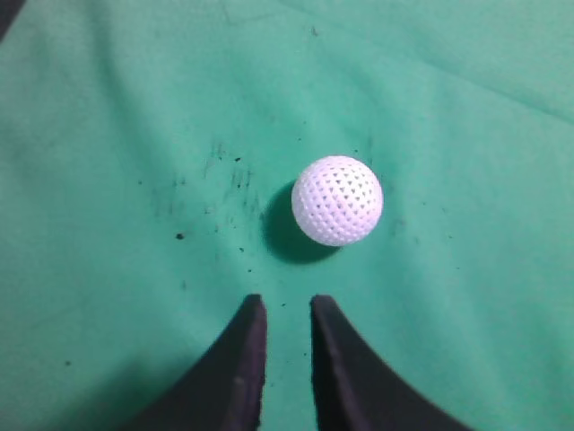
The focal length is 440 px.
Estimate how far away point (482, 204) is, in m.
0.219
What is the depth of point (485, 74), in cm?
22.3
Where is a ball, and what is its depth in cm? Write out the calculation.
Pixel: (337, 201)
Edge pixels: (291, 201), (383, 201)
Span in the image = 383 - 291 = 92 px
True span: about 4.0 cm
Distance = focal length * true span / span in the image = 440 * 4.0 / 92 = 19.1 cm
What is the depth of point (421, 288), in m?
0.217
